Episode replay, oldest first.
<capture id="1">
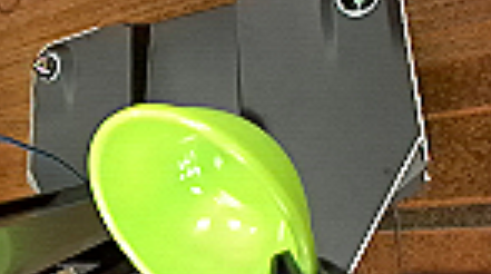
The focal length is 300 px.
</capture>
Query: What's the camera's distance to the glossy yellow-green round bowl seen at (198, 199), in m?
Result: 0.171
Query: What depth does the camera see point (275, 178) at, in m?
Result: 0.115
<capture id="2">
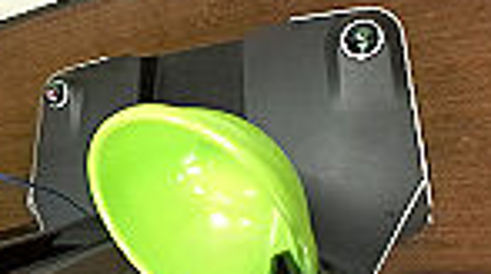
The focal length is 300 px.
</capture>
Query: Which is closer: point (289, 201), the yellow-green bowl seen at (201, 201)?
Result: point (289, 201)
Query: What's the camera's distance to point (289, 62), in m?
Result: 0.443
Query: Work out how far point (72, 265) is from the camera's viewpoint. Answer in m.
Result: 0.233
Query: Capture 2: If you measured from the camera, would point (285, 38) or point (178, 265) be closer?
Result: point (178, 265)
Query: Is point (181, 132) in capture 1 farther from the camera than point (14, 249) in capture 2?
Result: no
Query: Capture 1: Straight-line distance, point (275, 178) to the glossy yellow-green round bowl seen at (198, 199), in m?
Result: 0.070
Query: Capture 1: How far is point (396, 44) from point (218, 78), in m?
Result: 0.265
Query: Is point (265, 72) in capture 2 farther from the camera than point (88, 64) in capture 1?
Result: no
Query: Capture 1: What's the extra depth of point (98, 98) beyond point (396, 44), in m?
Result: 0.156
